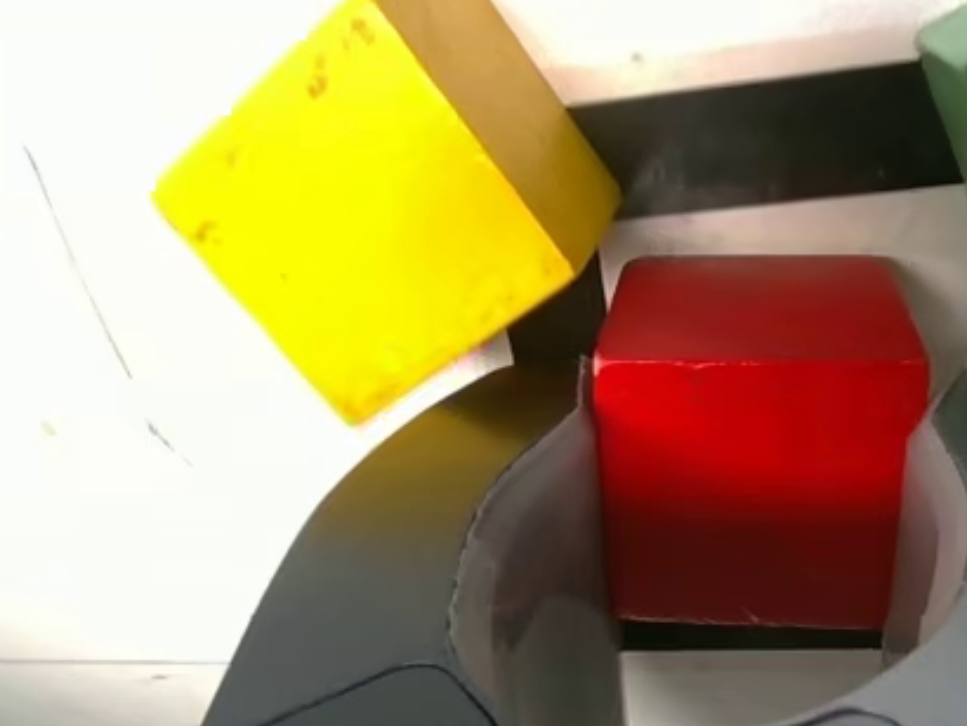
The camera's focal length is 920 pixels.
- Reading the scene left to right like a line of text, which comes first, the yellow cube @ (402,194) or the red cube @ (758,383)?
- the yellow cube
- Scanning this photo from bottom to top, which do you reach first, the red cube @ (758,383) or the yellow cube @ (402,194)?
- the red cube
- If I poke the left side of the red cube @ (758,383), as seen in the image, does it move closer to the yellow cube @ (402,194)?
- no
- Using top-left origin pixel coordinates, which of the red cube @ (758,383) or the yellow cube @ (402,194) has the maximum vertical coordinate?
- the red cube
